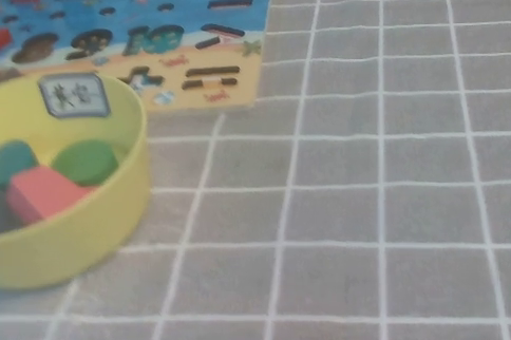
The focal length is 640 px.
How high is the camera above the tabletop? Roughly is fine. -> Roughly 0.23 meters
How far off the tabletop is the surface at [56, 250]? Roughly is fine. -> Roughly 0.03 meters
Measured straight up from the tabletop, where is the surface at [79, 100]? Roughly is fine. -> Roughly 0.03 meters
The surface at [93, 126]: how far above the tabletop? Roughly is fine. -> Roughly 0.02 meters
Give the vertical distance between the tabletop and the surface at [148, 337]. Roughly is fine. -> Roughly 0.00 meters
